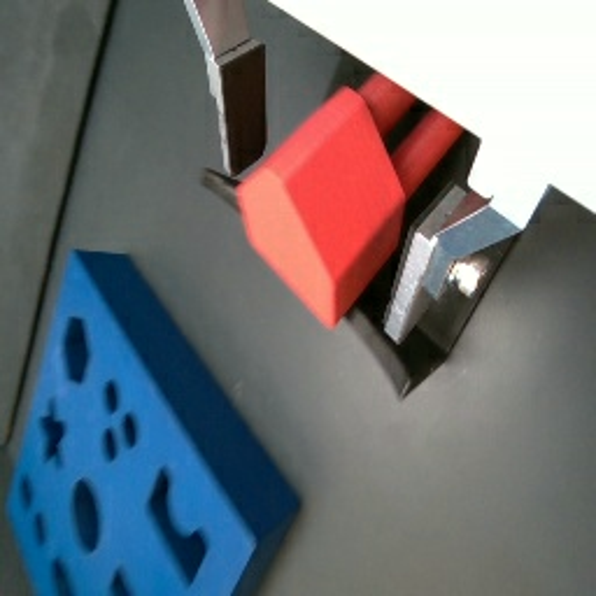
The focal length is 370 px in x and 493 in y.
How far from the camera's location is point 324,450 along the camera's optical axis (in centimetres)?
22.6

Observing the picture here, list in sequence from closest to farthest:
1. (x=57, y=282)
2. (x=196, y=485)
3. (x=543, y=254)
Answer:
1. (x=543, y=254)
2. (x=196, y=485)
3. (x=57, y=282)

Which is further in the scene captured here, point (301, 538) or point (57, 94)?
point (57, 94)

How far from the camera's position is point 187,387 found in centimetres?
25.2

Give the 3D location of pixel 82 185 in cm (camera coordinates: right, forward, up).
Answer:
(-21.7, 37.6, 9.0)

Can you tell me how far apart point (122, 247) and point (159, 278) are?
0.06 metres

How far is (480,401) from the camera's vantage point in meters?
0.18

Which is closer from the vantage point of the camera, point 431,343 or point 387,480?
point 431,343

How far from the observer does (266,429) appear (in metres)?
0.25

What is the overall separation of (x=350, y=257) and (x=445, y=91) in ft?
0.20

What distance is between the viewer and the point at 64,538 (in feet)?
0.99

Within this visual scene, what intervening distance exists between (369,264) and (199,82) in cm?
21.0

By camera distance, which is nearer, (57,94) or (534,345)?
(534,345)

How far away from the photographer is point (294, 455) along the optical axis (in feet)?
0.78

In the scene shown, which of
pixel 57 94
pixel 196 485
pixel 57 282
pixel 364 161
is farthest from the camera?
pixel 57 282

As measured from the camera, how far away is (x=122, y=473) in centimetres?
25.7

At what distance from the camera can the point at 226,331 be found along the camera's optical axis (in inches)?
10.60

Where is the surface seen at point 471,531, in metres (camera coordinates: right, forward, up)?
(0.091, 0.182, -0.087)

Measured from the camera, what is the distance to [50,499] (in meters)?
0.32

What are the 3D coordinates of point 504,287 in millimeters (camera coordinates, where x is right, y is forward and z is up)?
(102, 173, 5)

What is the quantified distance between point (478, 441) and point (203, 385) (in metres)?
0.18

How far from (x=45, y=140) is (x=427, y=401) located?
398 mm

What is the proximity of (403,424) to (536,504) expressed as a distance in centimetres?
6.4
